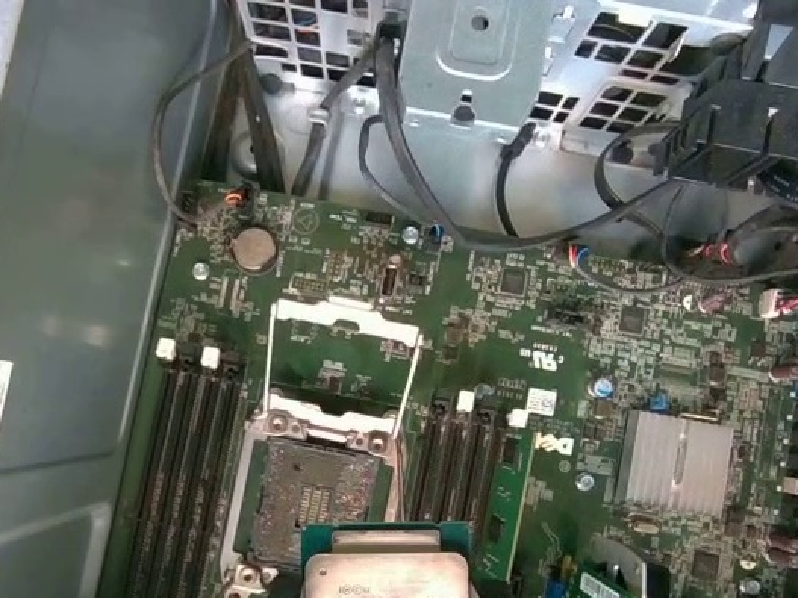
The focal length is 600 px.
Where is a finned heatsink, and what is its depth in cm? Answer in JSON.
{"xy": [676, 462], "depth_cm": 26.7}
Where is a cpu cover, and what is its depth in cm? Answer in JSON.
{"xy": [346, 315], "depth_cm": 28.2}
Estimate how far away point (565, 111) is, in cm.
28.2
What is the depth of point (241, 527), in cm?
27.6
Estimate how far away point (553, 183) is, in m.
0.30
